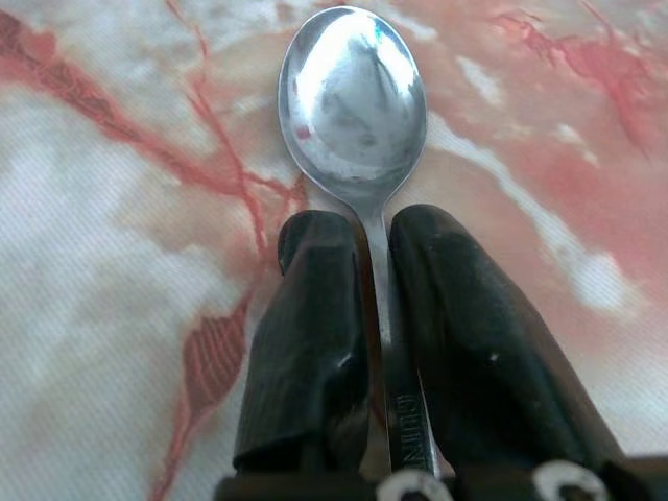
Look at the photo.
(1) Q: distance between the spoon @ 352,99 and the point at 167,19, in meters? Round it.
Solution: 0.08 m
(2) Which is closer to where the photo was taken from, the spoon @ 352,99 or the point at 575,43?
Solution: The spoon @ 352,99
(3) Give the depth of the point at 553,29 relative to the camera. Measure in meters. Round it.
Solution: 0.15 m
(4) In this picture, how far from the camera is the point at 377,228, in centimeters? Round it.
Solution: 12 cm
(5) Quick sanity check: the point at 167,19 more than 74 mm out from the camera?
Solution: Yes
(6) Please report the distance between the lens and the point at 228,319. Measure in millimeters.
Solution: 95 mm
